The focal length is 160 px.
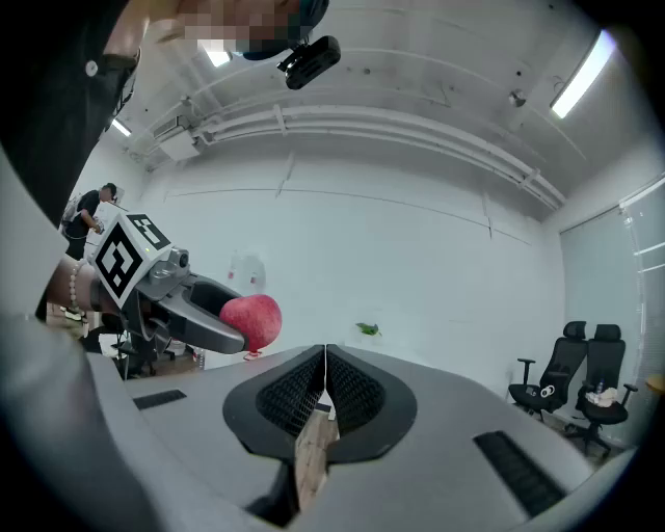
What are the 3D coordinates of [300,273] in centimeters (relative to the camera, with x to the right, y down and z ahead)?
(-28.7, 7.4, 143.7)

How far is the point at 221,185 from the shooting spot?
1839 mm

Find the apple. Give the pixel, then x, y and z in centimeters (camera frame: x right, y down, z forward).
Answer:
(254, 320), at (-8.2, 5.8, 15.2)

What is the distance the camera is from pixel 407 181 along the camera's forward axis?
1.50 meters

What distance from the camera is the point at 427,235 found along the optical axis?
136.0 centimetres

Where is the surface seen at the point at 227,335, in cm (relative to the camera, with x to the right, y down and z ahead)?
(-10.0, 6.6, 12.6)

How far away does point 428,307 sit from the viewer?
4.074 ft

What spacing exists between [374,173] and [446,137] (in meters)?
0.84

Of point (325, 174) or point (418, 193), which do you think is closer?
point (418, 193)

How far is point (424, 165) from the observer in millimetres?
1526

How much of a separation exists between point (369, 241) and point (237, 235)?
144.3 centimetres

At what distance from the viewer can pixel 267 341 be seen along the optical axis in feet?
0.54

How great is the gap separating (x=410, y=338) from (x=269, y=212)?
6.181 ft

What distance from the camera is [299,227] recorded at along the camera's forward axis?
1532mm

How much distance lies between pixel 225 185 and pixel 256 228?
1003 mm

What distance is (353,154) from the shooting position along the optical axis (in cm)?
166.1

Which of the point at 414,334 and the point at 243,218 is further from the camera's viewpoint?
the point at 243,218

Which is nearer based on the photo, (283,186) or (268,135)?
(283,186)
